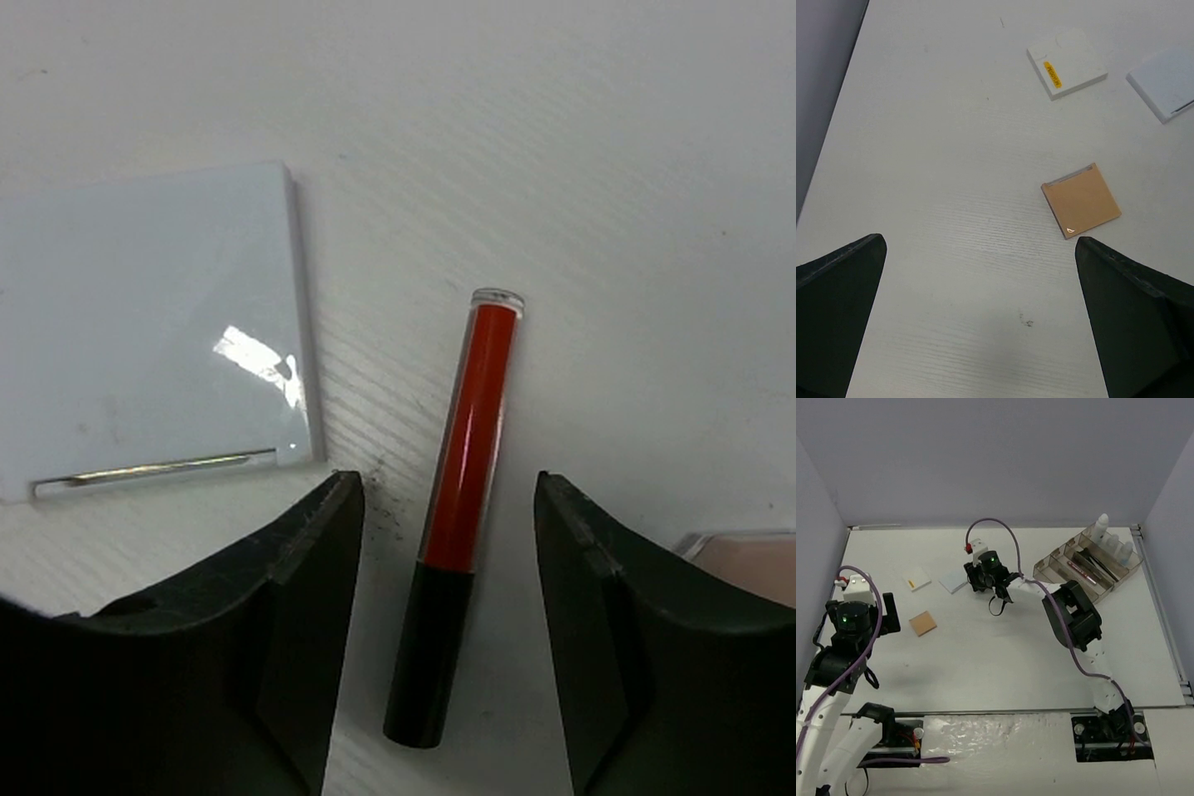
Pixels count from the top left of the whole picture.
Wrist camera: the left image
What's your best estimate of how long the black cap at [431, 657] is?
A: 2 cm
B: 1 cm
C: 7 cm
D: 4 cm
D
